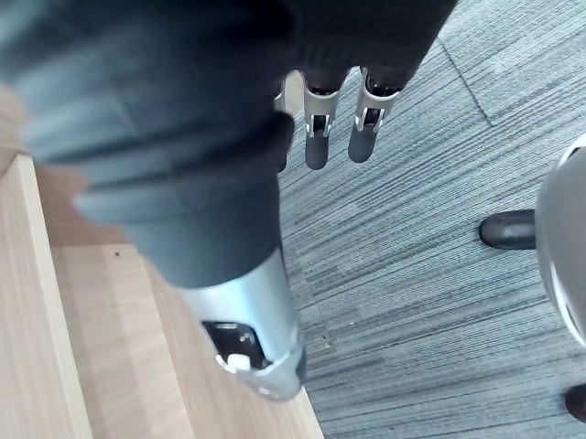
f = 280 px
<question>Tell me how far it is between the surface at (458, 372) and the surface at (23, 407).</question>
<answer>Just about 71.4 centimetres.</answer>
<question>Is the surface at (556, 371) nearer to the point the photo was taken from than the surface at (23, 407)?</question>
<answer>Nope</answer>
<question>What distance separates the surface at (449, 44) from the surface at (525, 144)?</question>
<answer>Around 24.0 centimetres.</answer>
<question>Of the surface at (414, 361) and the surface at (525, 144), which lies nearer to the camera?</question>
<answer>The surface at (525, 144) is the nearer one.</answer>
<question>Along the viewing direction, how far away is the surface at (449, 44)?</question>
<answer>53.4 centimetres or so.</answer>
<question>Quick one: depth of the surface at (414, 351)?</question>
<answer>I'd say 56.1 centimetres.</answer>
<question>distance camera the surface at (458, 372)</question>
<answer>The depth is 52.3 centimetres.</answer>
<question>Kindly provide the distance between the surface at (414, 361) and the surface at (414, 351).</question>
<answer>~2.0 centimetres</answer>
